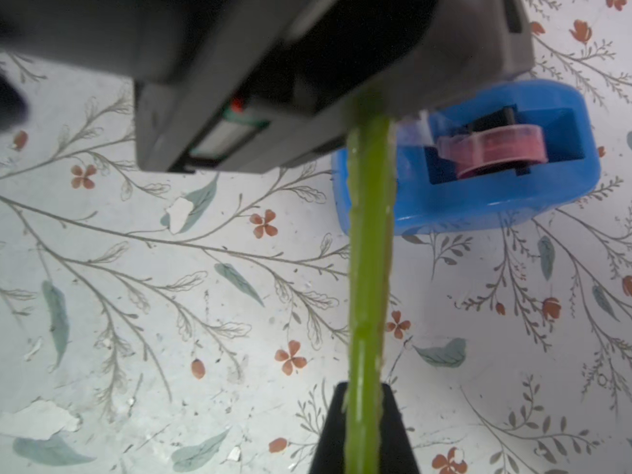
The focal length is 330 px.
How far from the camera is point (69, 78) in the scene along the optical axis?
0.586ft

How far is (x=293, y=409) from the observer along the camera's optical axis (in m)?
0.162

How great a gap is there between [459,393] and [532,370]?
43 millimetres

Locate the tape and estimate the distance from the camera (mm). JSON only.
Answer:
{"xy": [480, 206], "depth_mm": 124}

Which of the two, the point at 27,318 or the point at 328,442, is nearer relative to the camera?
the point at 328,442

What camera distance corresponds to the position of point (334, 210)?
0.171 meters

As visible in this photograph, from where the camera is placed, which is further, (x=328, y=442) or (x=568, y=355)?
(x=568, y=355)

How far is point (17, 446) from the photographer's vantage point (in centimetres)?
16.2

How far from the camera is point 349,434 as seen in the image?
2.56 inches

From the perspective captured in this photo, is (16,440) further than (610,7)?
No

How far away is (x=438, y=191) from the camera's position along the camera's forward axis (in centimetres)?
12.9

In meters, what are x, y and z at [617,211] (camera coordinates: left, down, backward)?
(-0.182, -0.014, -0.170)

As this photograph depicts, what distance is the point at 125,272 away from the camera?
16.9 cm

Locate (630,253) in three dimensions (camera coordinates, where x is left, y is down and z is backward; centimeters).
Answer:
(-18.7, 1.0, -16.8)

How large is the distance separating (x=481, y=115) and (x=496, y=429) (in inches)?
5.75

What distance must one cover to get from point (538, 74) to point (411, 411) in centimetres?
19.8

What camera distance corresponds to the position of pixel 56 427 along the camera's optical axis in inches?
6.40

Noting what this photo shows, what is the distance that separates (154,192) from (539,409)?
0.223 metres
